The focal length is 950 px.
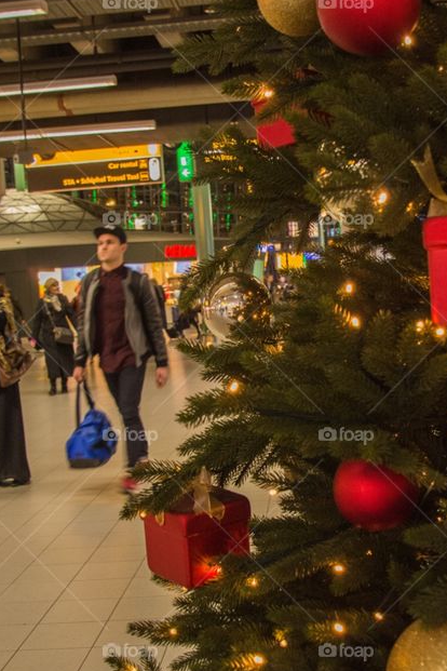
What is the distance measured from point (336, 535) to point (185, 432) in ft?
24.6

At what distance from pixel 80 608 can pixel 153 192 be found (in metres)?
30.8

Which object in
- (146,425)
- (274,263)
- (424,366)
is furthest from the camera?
(274,263)

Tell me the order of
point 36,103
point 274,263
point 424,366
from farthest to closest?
point 274,263
point 36,103
point 424,366

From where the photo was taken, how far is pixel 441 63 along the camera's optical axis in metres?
1.17

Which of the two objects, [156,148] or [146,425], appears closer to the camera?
[146,425]

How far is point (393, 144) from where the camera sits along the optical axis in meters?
1.12

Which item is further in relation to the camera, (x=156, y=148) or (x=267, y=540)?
(x=156, y=148)

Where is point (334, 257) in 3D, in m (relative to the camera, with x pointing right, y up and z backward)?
(0.17, 0.12, -1.43)

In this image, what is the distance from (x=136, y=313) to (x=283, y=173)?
4.55 m

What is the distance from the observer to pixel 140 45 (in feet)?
42.5

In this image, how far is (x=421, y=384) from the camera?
117 cm

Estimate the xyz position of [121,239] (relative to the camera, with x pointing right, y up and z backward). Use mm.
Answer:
(-644, 606, -6114)

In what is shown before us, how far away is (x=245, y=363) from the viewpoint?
4.49ft

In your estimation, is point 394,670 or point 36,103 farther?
point 36,103

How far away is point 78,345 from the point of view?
247 inches

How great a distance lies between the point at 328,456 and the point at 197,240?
14976 mm

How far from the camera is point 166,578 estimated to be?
1.65 meters

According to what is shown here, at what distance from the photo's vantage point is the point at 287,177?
1.56m

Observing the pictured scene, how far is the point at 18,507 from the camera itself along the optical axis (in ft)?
20.8

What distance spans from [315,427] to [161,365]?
4.90 metres

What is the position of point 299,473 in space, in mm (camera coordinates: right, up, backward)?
(123, -223, -1528)

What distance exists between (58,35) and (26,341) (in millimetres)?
4260
